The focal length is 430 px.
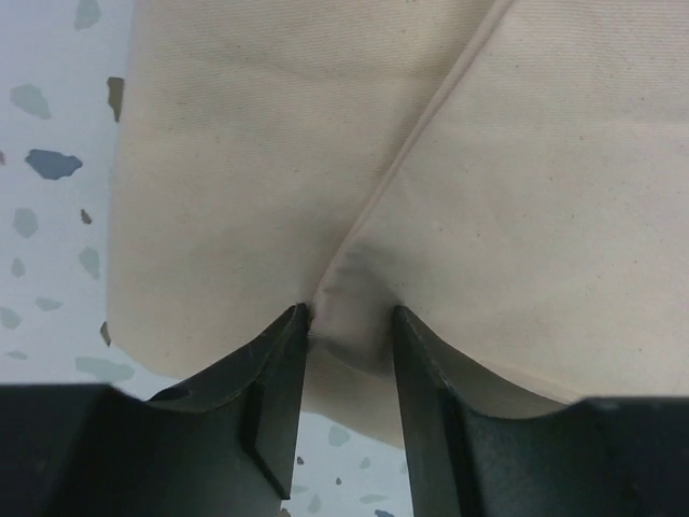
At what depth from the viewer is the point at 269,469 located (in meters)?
0.084

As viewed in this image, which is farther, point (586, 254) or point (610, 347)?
point (610, 347)

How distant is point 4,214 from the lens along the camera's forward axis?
163 millimetres

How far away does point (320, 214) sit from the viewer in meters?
0.132

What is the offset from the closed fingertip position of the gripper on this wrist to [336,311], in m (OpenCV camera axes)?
(-0.004, -0.002, -0.003)

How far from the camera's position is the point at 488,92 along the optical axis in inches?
4.19

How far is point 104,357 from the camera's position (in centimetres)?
19.1

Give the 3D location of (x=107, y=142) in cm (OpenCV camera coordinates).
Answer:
(-9.0, -4.5, 15.3)

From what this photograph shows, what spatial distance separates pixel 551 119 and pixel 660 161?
39mm

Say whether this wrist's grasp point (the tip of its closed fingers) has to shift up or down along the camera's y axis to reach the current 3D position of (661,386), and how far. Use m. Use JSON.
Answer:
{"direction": "down", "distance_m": 0.030}

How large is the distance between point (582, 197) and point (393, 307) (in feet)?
0.221

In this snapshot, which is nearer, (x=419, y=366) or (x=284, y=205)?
(x=419, y=366)

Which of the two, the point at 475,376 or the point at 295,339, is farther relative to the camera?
the point at 295,339

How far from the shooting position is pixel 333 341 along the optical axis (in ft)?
0.497

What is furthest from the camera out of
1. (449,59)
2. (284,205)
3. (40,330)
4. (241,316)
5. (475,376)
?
(40,330)

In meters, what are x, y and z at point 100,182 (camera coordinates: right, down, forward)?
(-0.096, -0.031, 0.159)

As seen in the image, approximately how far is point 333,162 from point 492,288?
0.218 ft

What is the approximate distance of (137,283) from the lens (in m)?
0.146

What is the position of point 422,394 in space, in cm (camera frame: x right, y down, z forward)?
(1.4, 2.7, 8.7)

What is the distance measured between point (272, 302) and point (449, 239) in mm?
64

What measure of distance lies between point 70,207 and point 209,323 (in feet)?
0.239

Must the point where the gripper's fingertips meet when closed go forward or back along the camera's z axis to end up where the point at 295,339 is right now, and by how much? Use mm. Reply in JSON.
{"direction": "back", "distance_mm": 31}

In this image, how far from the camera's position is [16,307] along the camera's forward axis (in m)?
0.180

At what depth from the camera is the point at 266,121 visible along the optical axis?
121 millimetres

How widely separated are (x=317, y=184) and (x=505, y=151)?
54 millimetres

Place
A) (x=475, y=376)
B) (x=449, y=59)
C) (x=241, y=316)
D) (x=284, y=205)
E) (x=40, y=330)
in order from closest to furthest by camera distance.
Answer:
(x=475, y=376) → (x=449, y=59) → (x=284, y=205) → (x=241, y=316) → (x=40, y=330)

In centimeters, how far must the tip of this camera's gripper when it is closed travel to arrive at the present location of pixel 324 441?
9.7
